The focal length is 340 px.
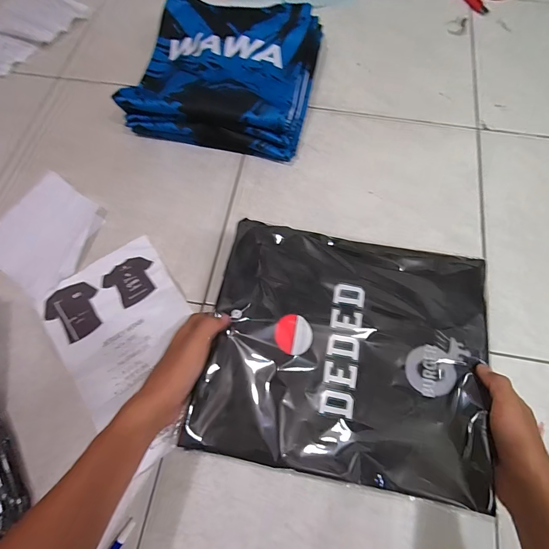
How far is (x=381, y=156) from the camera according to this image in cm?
58.7

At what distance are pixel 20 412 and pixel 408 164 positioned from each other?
2.203 feet

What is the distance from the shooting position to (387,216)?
0.547 m

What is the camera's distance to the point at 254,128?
54.6cm

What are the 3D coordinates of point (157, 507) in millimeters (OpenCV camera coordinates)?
(-137, 273, 409)

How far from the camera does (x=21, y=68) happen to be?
69.0 cm

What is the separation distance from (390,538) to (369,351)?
21.1cm

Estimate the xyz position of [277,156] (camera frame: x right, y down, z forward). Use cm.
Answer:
(0.5, -19.8, 57.5)

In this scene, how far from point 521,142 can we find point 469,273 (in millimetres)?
325

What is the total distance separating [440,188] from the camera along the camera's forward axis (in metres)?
0.558

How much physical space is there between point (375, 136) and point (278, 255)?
1.075 ft

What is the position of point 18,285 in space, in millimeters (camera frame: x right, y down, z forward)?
(-374, 16, 513)

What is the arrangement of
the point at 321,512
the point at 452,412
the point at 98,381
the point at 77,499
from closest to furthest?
1. the point at 77,499
2. the point at 452,412
3. the point at 321,512
4. the point at 98,381

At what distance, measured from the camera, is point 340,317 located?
42.1cm

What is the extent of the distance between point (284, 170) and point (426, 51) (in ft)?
1.387

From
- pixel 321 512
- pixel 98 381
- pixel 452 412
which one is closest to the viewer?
pixel 452 412

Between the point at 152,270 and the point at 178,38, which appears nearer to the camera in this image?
the point at 152,270

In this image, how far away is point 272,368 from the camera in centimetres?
38.7

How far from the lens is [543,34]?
70.1 cm

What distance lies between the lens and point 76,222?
1.758ft

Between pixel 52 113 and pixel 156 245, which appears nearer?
pixel 156 245

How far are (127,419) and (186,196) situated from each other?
0.367 metres

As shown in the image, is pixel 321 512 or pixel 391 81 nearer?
pixel 321 512
